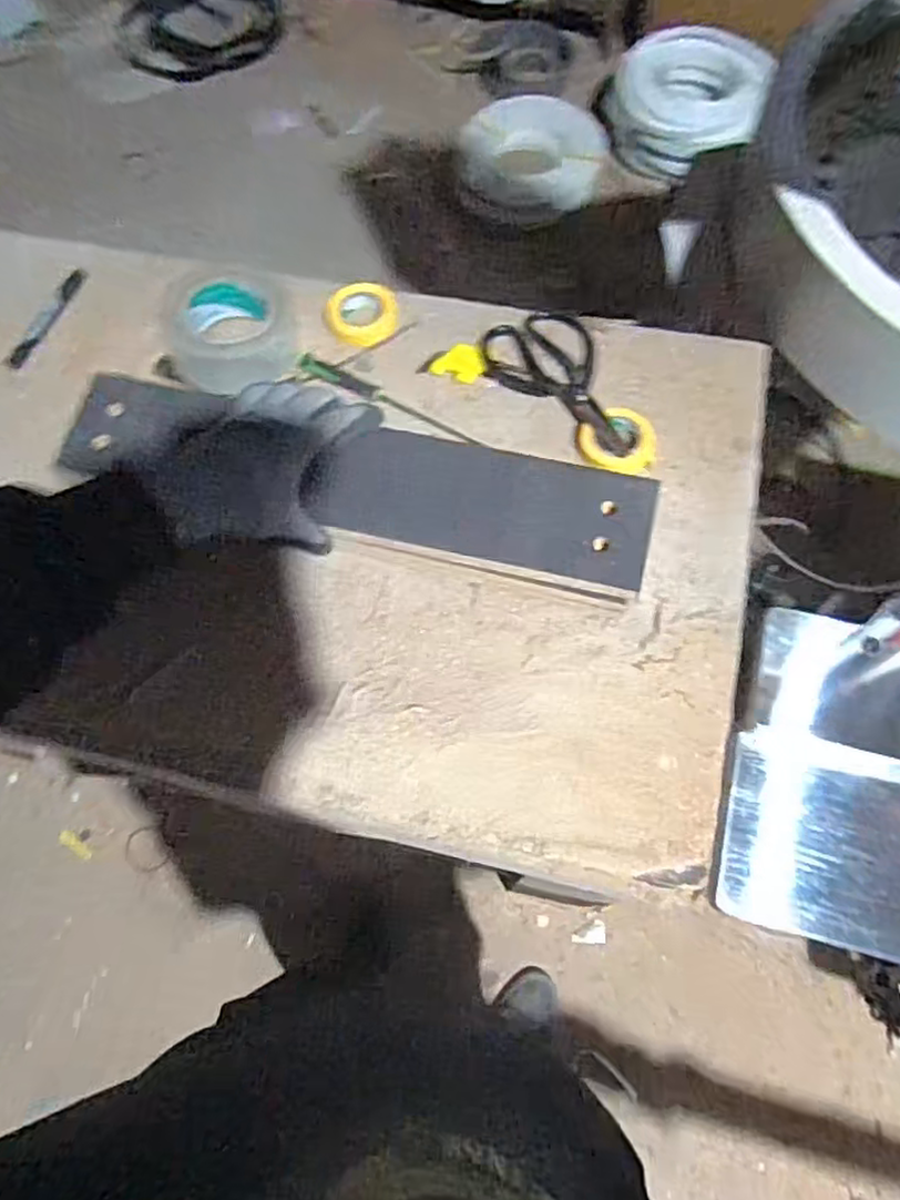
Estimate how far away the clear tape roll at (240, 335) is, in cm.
67.7
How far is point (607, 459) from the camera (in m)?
0.63
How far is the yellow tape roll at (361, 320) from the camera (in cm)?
70.6
